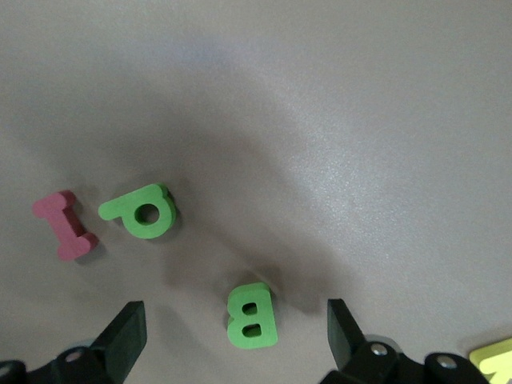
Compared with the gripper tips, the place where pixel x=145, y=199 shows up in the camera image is higher.
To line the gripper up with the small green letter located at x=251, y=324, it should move 0.8 centimeters right and 0.4 centimeters down.
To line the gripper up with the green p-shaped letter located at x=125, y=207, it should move 5.1 centimeters left and 5.5 centimeters up.
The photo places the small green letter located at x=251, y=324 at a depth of 15.4 centimeters.
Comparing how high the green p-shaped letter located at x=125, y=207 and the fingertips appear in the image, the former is higher.
